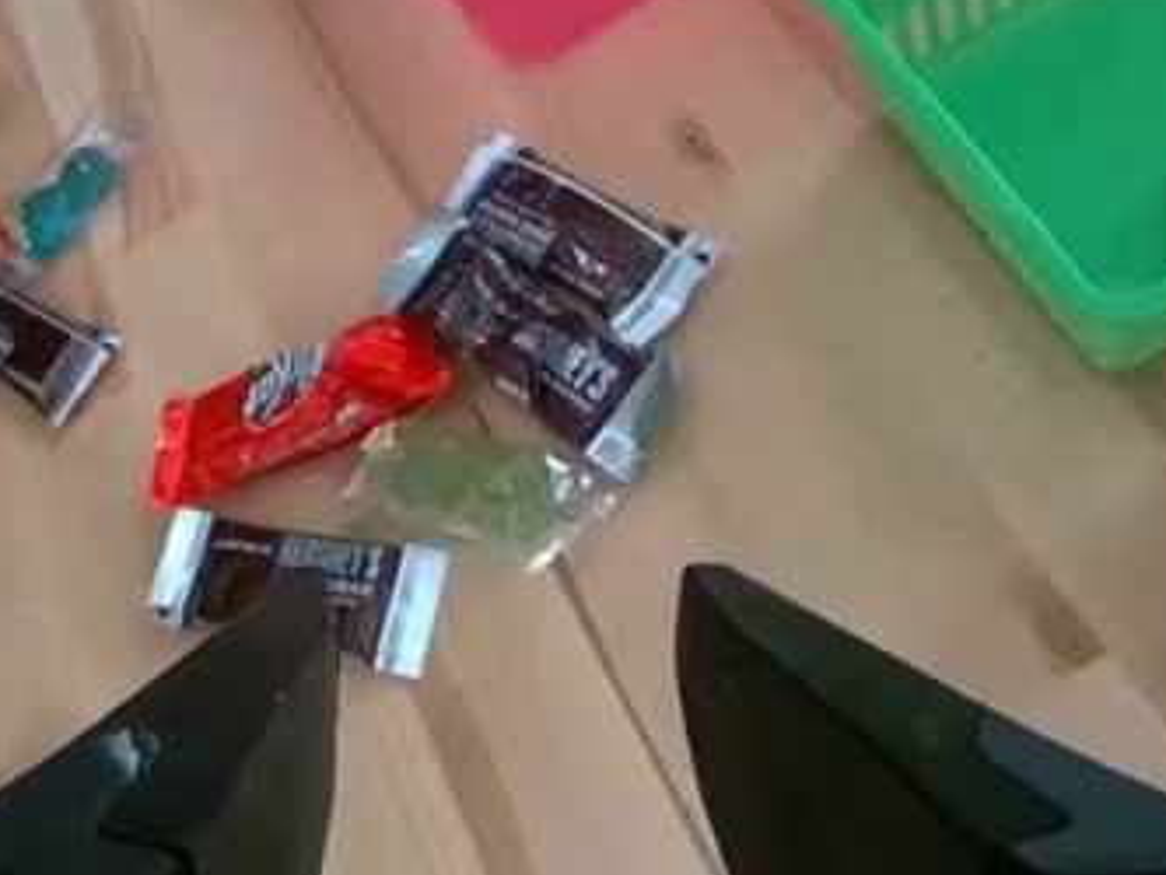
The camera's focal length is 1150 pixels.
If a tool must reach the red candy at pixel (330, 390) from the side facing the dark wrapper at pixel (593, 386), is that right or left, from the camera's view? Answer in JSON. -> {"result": "right"}
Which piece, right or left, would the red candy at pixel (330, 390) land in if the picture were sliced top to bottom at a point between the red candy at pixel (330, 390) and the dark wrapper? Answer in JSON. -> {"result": "left"}
